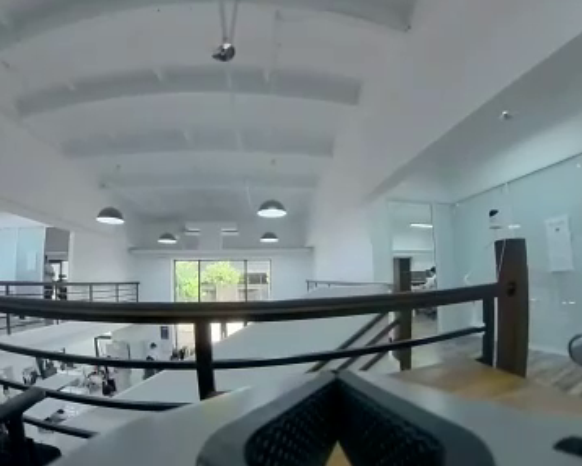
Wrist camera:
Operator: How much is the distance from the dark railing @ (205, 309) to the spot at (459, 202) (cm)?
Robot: 456.7 cm.
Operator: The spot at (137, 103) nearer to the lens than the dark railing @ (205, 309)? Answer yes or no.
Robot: No.
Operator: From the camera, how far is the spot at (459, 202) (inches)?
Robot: 151.3 in.
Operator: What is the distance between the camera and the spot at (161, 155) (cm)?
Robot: 503.5 cm.
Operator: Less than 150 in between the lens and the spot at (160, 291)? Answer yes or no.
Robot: No.
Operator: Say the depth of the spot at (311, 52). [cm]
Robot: 283.9 cm.
